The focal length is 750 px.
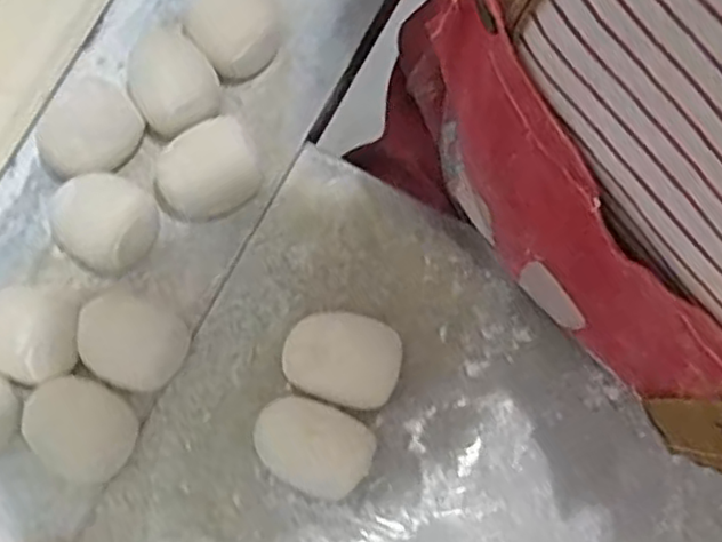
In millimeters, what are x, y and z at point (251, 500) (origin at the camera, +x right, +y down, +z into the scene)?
(-66, 138, 447)

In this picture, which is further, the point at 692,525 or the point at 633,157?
the point at 692,525

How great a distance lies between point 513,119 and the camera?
0.346 meters

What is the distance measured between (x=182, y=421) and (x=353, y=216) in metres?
0.169

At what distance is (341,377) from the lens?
440mm

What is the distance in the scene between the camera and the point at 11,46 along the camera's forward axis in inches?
19.17

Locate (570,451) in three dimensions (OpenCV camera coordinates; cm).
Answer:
(12.9, 11.2, 47.3)

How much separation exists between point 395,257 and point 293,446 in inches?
5.55

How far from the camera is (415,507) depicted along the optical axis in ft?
1.504

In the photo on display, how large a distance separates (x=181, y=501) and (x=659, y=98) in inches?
13.26

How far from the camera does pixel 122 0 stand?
0.506m

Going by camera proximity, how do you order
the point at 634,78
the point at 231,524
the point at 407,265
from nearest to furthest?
the point at 634,78, the point at 231,524, the point at 407,265

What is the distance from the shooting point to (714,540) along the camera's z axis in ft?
1.537

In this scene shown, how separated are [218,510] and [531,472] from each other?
0.193 metres

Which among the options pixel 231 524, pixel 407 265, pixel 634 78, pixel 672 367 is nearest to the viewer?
pixel 634 78

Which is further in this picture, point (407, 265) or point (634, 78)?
point (407, 265)

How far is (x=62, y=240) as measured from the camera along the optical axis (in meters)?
0.469

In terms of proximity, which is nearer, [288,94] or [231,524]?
[231,524]

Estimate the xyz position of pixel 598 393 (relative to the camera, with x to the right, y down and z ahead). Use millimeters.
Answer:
(148, 77, 480)

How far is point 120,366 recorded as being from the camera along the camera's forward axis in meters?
0.438

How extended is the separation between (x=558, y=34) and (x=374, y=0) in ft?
0.820

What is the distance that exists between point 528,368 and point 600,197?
0.185 meters

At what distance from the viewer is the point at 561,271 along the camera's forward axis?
382 millimetres
